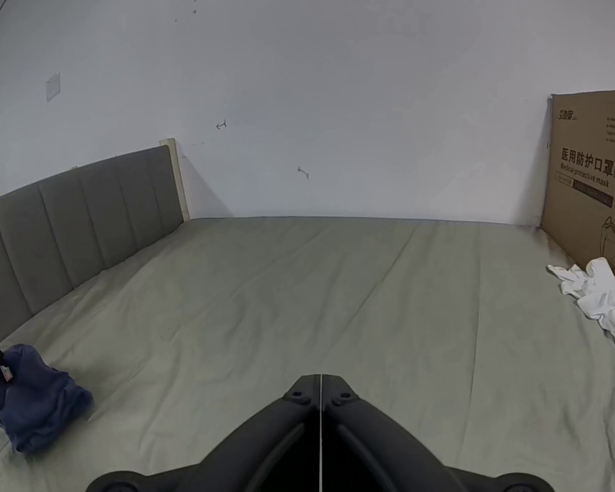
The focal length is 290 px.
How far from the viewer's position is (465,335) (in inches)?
16.50

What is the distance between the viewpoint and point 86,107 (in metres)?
1.250

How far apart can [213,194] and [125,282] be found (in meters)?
0.617

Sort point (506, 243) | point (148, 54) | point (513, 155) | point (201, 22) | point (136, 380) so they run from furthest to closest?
1. point (148, 54)
2. point (201, 22)
3. point (513, 155)
4. point (506, 243)
5. point (136, 380)

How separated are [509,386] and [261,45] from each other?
1224 mm

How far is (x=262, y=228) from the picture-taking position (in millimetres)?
1025

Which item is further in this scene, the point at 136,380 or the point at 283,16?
the point at 283,16

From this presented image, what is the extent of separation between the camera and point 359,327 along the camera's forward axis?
476 millimetres

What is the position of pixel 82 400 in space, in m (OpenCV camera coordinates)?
(-0.367, 0.241, 0.327)

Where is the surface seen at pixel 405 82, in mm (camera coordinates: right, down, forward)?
(323, -559, 843)

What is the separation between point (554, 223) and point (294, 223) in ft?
3.071

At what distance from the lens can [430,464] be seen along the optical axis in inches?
2.03

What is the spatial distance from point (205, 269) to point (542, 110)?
1.216m

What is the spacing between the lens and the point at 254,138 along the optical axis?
3.555ft

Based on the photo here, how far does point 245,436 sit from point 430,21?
1126 millimetres

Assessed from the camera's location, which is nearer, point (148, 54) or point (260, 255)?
point (260, 255)

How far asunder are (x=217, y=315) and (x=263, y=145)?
754mm

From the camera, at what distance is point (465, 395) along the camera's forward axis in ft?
1.026

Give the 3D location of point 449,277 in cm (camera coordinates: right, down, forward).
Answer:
(31.8, 7.0, 59.5)

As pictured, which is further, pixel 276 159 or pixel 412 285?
pixel 276 159

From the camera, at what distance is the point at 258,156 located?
3.634 ft

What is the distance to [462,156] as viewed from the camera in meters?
0.881

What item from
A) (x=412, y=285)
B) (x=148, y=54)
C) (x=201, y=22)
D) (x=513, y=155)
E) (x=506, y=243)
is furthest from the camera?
(x=148, y=54)
